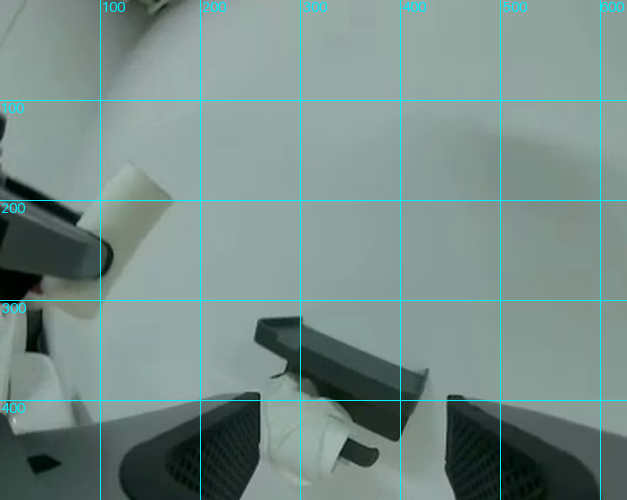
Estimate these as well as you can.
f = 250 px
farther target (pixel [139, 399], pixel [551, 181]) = pixel [139, 399]
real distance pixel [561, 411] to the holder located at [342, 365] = 23.9 centimeters
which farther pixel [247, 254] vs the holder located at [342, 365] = pixel [247, 254]
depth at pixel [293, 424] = 21.0 centimeters
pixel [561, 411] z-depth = 15.7 centimeters
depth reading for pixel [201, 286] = 43.5 centimeters
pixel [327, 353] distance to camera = 23.4 centimeters
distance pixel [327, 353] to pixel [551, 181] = 30.6 centimeters
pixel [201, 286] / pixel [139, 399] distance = 36.8 centimeters
